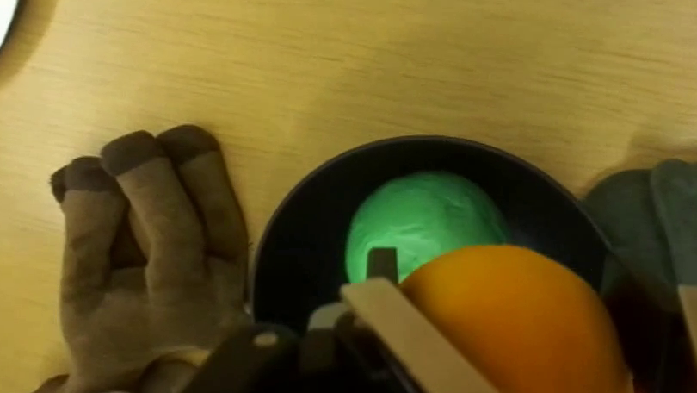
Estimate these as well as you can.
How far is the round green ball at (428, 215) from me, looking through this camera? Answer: 268 millimeters
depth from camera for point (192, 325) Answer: 334 millimeters
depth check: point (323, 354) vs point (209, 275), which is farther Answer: Point (209, 275)
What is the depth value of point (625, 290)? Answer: 138 millimeters
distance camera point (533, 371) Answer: 120 millimeters
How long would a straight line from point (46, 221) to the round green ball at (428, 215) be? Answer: 273 millimeters
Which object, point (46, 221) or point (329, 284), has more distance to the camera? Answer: Point (46, 221)
